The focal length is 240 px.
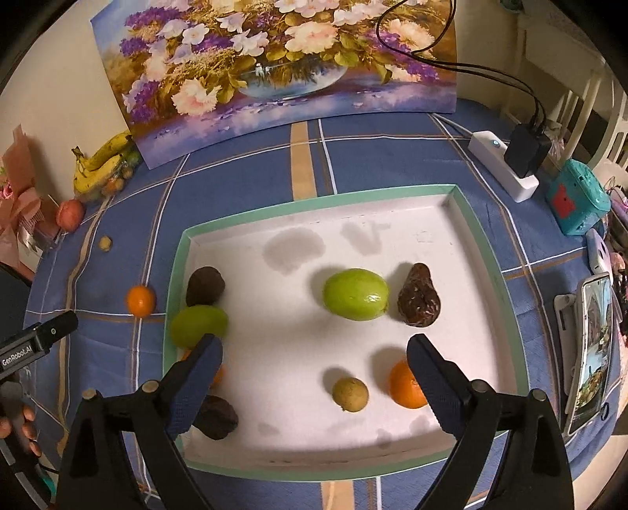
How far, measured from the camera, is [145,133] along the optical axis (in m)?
0.306

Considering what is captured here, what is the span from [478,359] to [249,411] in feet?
0.641

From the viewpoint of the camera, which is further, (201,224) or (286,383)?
(201,224)

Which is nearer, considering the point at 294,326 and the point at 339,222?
the point at 294,326

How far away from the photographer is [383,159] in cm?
26.7

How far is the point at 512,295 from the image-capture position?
0.175 metres

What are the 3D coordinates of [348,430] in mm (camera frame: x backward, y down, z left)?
(-153, 122, -27)

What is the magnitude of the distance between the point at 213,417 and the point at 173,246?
204mm

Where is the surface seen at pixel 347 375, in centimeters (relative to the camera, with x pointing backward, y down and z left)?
(-17.3, 8.2, -2.6)

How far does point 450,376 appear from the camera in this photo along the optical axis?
0.071 meters

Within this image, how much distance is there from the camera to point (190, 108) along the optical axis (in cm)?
29.2

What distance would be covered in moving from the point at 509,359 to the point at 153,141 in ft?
1.906

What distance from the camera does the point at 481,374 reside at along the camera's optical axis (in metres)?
0.151

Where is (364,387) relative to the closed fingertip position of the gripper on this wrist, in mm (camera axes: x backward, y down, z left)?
(-21, 45, -34)

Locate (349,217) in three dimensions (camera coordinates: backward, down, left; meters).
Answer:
(-0.235, -0.052, -0.036)

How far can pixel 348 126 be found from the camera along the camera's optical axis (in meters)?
0.313

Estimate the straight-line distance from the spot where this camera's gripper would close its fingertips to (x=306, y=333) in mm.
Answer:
65

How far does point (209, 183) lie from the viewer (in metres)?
0.297

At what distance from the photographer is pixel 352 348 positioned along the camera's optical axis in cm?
18.1

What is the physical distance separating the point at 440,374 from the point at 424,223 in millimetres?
183

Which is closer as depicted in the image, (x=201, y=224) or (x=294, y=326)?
(x=294, y=326)

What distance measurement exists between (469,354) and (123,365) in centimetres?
35.7

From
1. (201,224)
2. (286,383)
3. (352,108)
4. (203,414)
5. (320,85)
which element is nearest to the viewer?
(203,414)

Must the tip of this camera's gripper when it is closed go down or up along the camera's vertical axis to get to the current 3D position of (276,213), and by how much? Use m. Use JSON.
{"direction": "up", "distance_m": 0.091}

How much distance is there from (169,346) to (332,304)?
0.148 meters

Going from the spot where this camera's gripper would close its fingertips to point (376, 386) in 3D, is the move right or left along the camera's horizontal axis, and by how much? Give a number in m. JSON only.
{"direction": "right", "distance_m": 0.048}

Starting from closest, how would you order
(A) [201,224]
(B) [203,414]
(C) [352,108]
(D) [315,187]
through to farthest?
(B) [203,414] < (A) [201,224] < (D) [315,187] < (C) [352,108]
